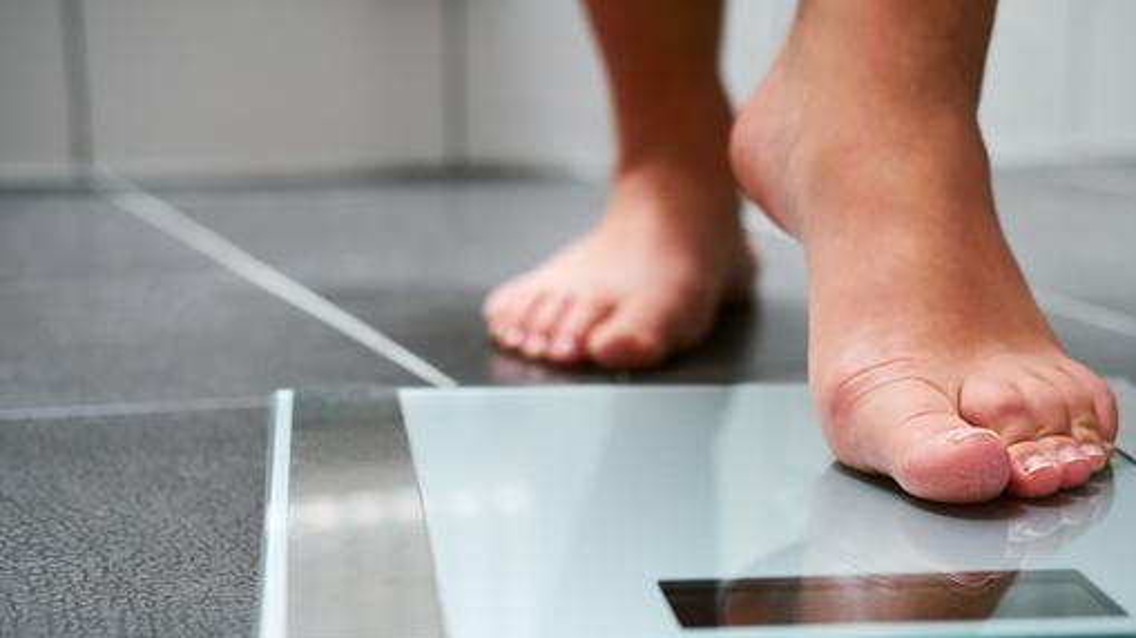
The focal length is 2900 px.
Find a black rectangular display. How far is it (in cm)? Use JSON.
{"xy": [884, 596], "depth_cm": 71.5}
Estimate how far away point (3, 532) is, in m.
0.79
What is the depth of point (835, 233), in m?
0.85
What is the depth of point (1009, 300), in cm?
83.3
